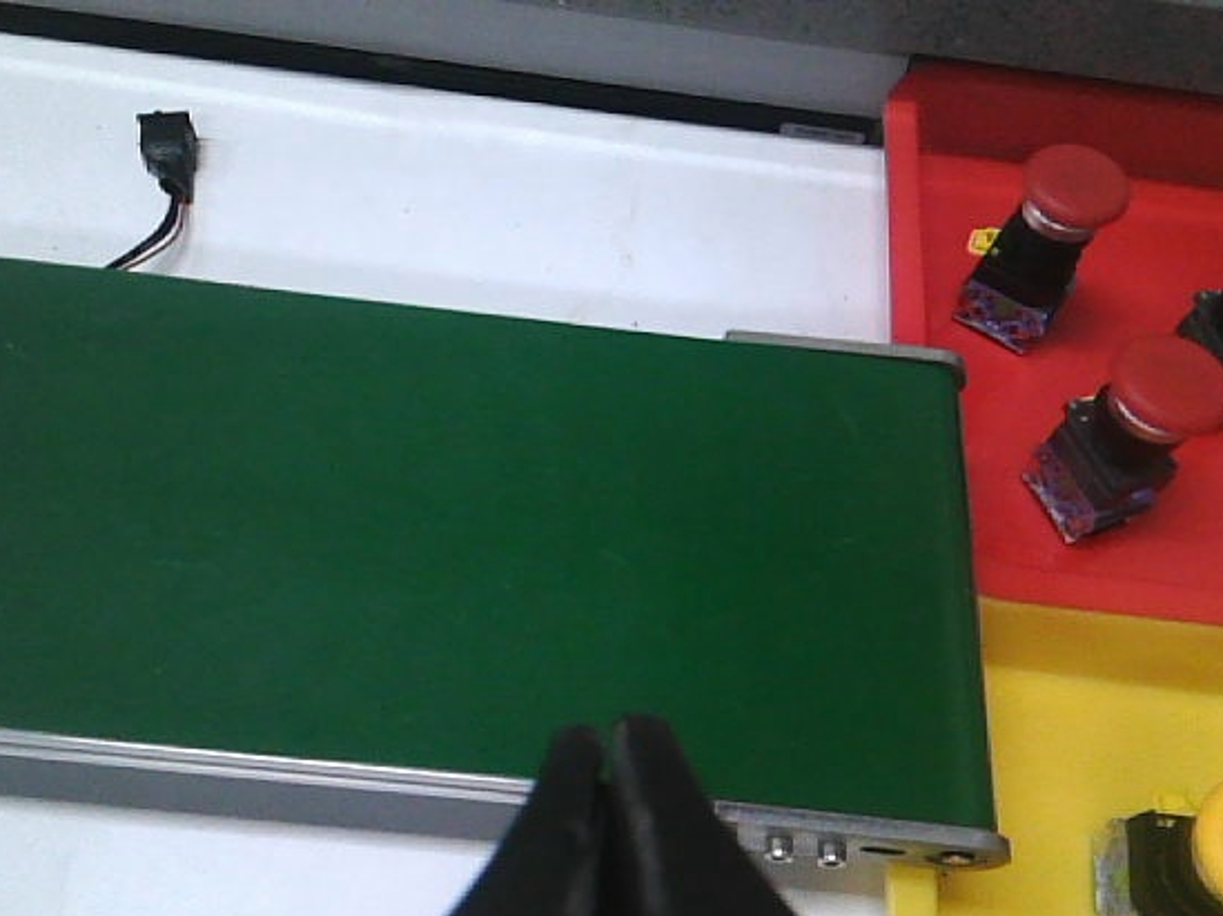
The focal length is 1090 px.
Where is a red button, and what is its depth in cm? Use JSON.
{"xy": [1074, 183], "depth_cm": 38.4}
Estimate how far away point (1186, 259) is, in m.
0.476
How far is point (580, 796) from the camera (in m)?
0.095
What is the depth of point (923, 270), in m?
0.426
